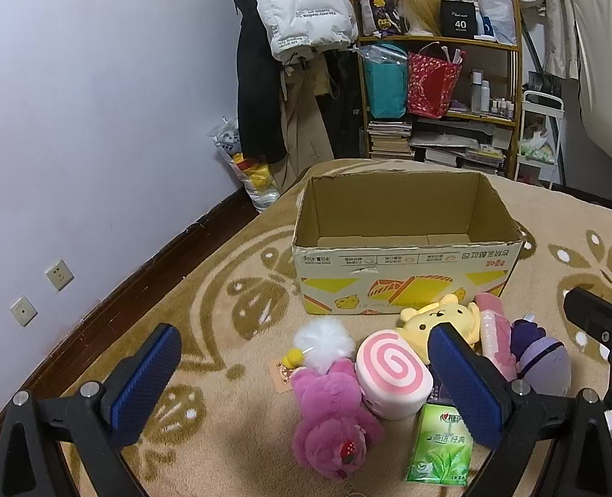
How far is the spot at (469,387) from me, looking through this camera, in cm? Just the number. Answer: 7.1
What's the z-distance of the spot at (135,75) from the camera, in cm? Just the number. Answer: 80.2
Does the spot at (473,257) lie beyond 10 cm of the camera? Answer: Yes
Which is more close to camera, the spot at (492,346) or the spot at (83,334)? Answer: spot at (492,346)
For the spot at (420,255) and the spot at (289,162), which is farther from the camera? Answer: spot at (289,162)
Can you measure the spot at (135,75) to the spot at (289,162), in cm? Just the number. Answer: 76.3
What is the direct line distance between the spot at (492,346) and the spot at (469,387), in cm? Just the number. Answer: 22.2
